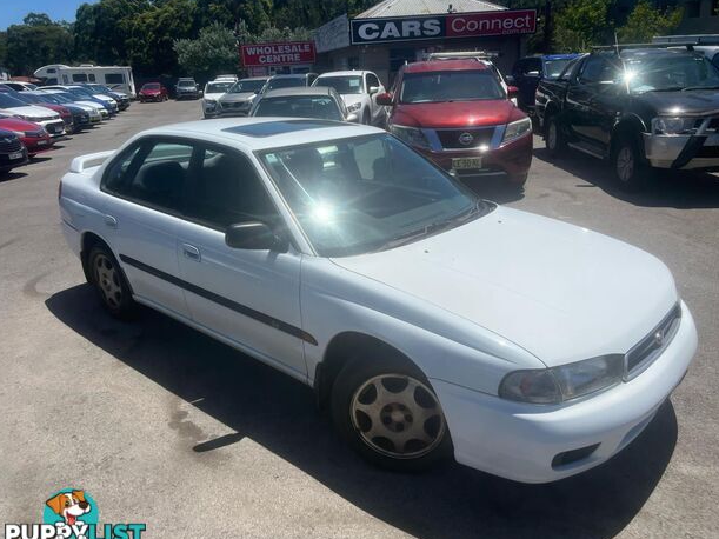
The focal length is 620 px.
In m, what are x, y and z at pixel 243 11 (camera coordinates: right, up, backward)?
(-11.89, 26.37, -63.32)

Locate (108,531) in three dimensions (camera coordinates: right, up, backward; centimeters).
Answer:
(-113, -118, -280)

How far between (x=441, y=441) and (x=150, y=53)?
68.2m

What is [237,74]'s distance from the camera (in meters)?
55.9

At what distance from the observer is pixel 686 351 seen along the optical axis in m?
3.00

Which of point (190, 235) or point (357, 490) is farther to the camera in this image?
point (190, 235)

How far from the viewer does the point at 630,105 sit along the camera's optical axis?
27.0 feet

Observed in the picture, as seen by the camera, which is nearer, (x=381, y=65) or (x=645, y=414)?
(x=645, y=414)

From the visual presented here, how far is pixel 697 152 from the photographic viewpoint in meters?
7.47

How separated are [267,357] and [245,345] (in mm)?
203

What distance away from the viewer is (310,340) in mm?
3128

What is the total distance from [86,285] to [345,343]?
3.85m

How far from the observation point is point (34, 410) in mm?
3799

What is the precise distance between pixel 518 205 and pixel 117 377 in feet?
18.4

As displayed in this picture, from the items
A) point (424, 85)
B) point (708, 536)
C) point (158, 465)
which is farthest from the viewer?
point (424, 85)

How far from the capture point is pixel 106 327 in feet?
16.1

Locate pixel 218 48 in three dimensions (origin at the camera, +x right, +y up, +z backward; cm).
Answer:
(-1228, 1920, -5399)

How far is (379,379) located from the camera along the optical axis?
9.44ft

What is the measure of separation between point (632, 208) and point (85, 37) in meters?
83.1

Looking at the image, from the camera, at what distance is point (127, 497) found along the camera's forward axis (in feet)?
9.81

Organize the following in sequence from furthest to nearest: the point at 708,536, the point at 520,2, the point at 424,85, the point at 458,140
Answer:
the point at 520,2, the point at 424,85, the point at 458,140, the point at 708,536

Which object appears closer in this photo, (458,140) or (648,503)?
(648,503)

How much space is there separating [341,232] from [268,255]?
0.41 m
